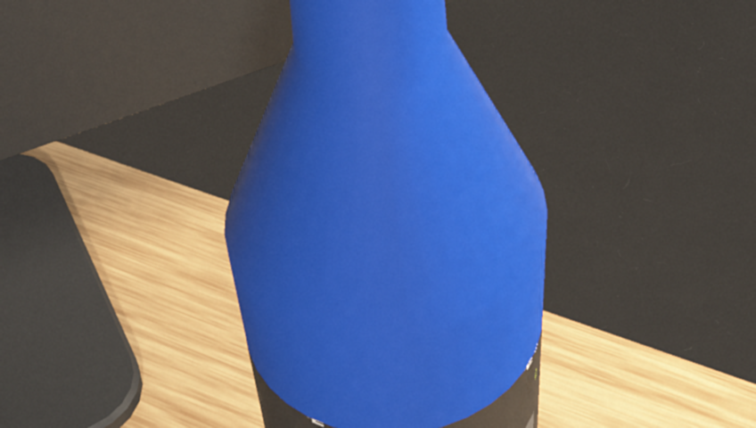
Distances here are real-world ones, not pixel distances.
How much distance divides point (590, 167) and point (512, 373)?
1438 millimetres

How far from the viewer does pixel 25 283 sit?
1.767 ft

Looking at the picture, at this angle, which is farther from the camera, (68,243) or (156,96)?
(68,243)

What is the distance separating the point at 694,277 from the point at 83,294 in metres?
1.17

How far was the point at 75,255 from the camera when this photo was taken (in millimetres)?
548

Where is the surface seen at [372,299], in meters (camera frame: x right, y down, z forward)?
(-0.001, 0.018, 0.279)

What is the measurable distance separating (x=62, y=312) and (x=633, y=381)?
0.23 m

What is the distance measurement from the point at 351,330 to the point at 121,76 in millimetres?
238

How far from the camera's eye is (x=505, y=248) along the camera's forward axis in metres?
0.29

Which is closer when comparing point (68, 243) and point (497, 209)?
point (497, 209)

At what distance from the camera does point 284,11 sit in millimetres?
504

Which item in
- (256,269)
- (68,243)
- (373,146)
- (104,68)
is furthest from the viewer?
(68,243)

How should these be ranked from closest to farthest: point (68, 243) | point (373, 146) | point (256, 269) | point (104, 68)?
point (373, 146) < point (256, 269) < point (104, 68) < point (68, 243)

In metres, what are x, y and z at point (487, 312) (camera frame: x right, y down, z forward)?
(0.024, 0.022, 0.287)

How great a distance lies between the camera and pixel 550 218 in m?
1.67

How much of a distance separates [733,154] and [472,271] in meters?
1.51

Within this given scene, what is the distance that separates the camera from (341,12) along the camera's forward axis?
24.9cm

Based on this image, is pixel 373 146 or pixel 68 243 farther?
pixel 68 243

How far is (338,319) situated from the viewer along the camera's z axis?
28.2cm

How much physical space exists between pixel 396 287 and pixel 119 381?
0.25 metres

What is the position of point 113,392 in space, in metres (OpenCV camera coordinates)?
(-0.100, 0.068, 0.497)

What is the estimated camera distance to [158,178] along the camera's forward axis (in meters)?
0.59

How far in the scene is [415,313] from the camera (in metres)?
0.28
